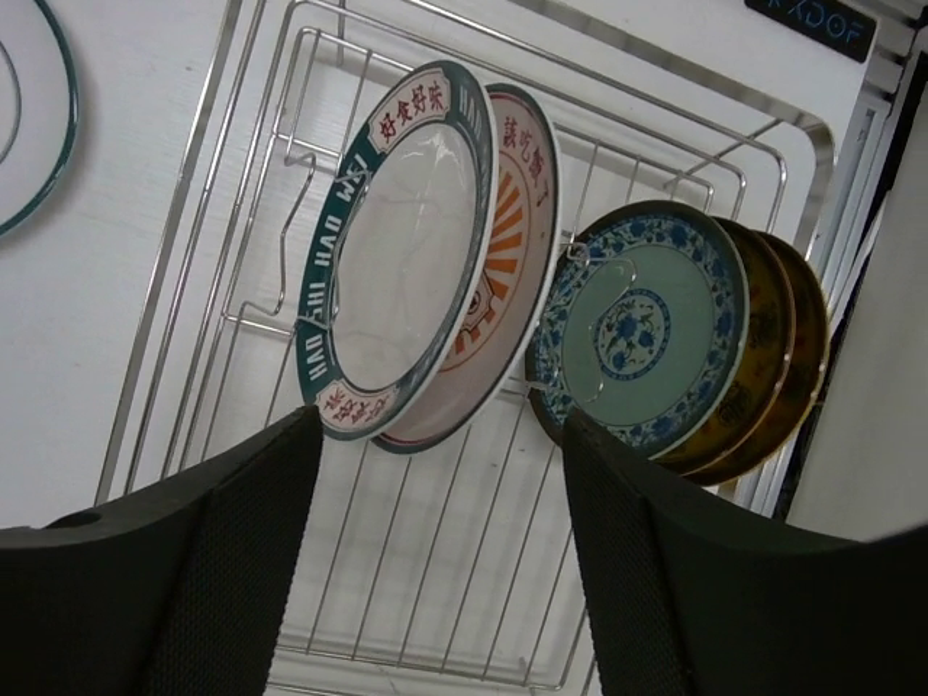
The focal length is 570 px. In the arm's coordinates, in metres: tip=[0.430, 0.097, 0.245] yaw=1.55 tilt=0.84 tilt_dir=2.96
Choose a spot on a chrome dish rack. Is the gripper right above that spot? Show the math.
Chrome dish rack: pixel (435, 566)
Going straight down, the gripper lands at: (414, 388)
Error right in the image ≈ 0.032 m
Error up in the image ≈ -0.143 m
Image right, in the arm's axes = (cos(yaw), sin(yaw)) = (cos(1.55), sin(1.55)) = (0.021, 1.000)
Image up, in the arm's axes = (-sin(yaw), cos(yaw)) = (-1.000, 0.021)
Move = error right · image right + error up · image up = 0.032 · (0.021, 1.000) + (-0.143) · (-1.000, 0.021) = (0.144, 0.029) m
New position = tip + move = (0.430, 0.097) + (0.144, 0.029) = (0.574, 0.126) m
Length of the move = √(0.144² + 0.029²) = 0.147 m
Lined up (within 0.02 m)? 0.147 ≥ 0.02, so no
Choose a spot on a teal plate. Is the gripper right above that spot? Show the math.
Teal plate: pixel (638, 326)
Going straight down, the gripper lands at: (414, 388)
Error right in the image ≈ 0.136 m
Error up in the image ≈ 0.024 m
Image right, in the arm's axes = (cos(yaw), sin(yaw)) = (cos(1.55), sin(1.55)) = (0.021, 1.000)
Image up, in the arm's axes = (-sin(yaw), cos(yaw)) = (-1.000, 0.021)
Move = error right · image right + error up · image up = 0.136 · (0.021, 1.000) + 0.024 · (-1.000, 0.021) = (-0.021, 0.137) m
New position = tip + move = (0.430, 0.097) + (-0.021, 0.137) = (0.409, 0.234) m
Length of the move = √((-0.021)² + 0.137²) = 0.139 m
Lined up (within 0.02 m)? 0.139 ≥ 0.02, so no
